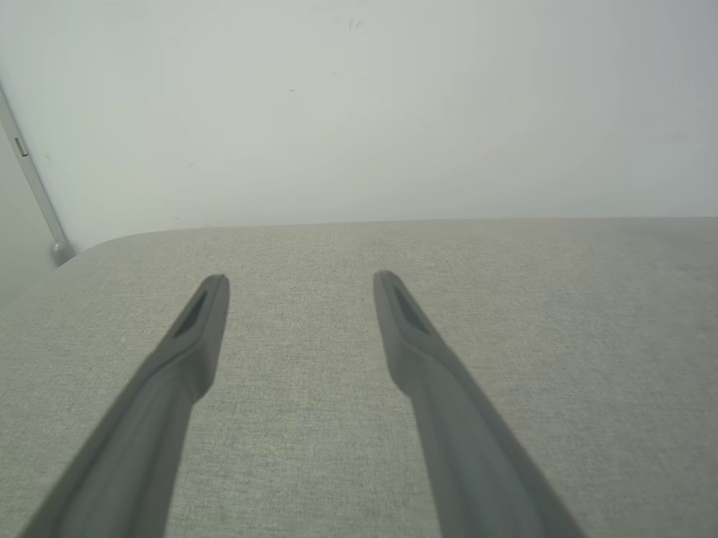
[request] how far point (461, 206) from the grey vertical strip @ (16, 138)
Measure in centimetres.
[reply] Straight line: 89.7 cm.
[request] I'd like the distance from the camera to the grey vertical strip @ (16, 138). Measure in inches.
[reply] I'd estimate 25.2 in.
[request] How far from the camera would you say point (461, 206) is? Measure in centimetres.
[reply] Point (461, 206) sits about 71.3 cm away.
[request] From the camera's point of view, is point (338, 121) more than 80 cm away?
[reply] no
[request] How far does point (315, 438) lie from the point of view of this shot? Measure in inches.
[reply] Depth: 8.9 in.
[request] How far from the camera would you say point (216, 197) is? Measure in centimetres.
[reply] About 71.7 cm.
